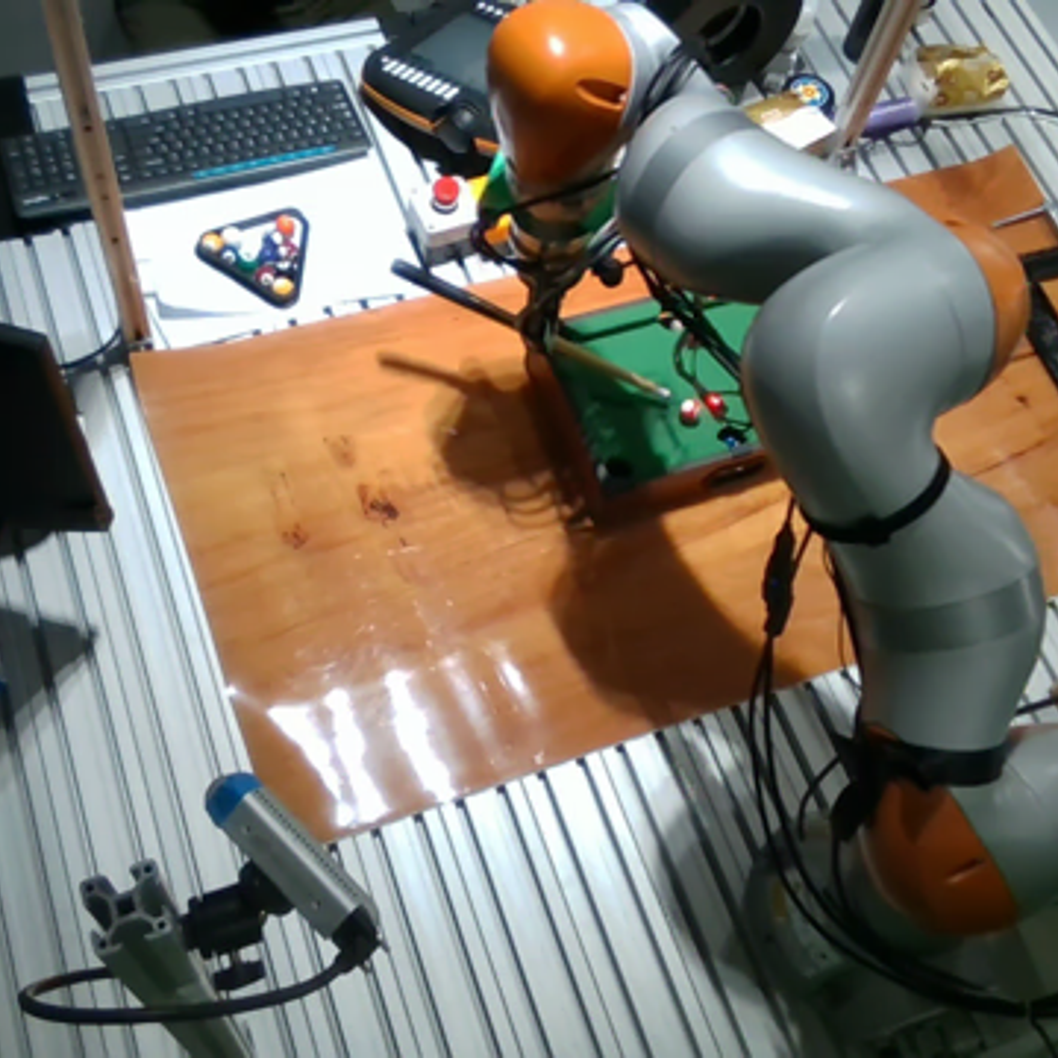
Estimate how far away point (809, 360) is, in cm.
86.4
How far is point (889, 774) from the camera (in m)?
0.96
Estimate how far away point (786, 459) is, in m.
0.91
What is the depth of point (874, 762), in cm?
97.6
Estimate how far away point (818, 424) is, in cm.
87.4
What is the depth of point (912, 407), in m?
0.88
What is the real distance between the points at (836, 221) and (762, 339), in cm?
13.0
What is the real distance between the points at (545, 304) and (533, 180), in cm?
19.0
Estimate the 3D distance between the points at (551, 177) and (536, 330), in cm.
21.9
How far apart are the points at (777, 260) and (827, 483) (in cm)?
19.0
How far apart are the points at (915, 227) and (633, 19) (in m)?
0.36
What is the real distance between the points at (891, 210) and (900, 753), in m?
0.39
